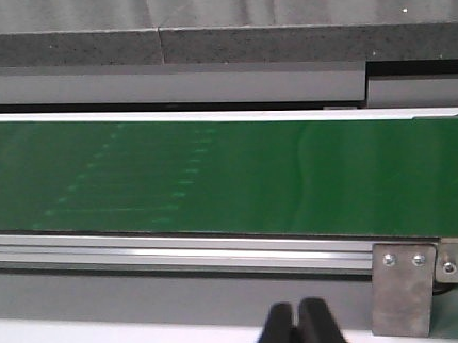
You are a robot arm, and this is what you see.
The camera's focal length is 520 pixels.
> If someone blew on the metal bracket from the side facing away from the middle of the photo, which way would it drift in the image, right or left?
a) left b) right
a
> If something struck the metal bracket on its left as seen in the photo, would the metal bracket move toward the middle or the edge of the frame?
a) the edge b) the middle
a
